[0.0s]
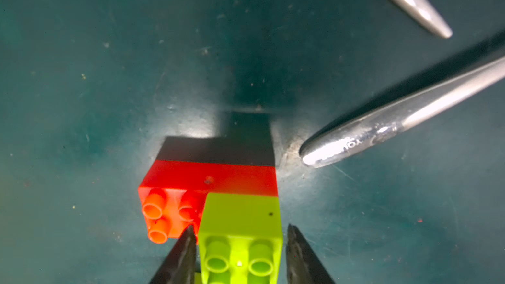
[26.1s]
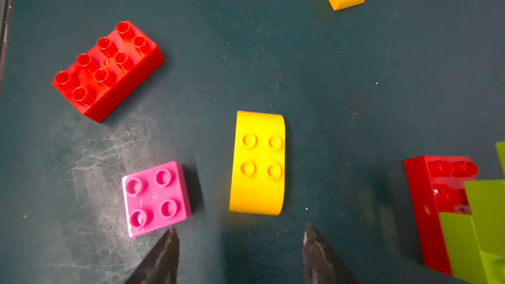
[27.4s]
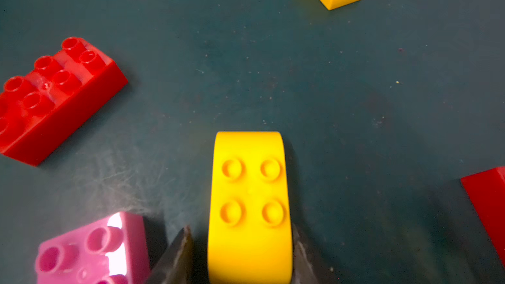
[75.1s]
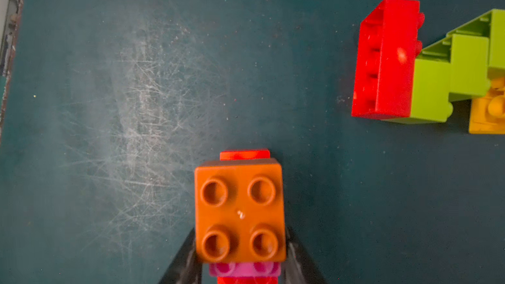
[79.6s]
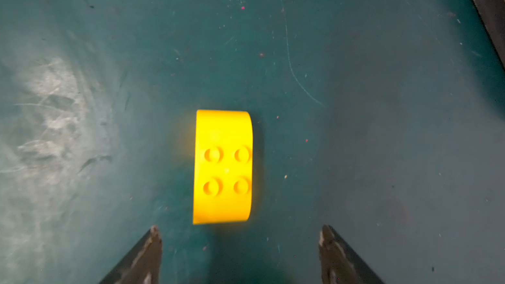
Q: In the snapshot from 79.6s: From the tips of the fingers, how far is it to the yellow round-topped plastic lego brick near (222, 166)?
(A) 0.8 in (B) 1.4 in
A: (B) 1.4 in
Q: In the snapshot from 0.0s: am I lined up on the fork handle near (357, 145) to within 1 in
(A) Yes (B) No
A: (B) No
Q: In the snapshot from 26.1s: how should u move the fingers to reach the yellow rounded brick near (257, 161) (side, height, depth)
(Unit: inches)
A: 0.5 in right; 0.2 in up; 1.8 in forward
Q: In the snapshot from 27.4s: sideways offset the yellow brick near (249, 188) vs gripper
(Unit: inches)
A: 0.2 in right
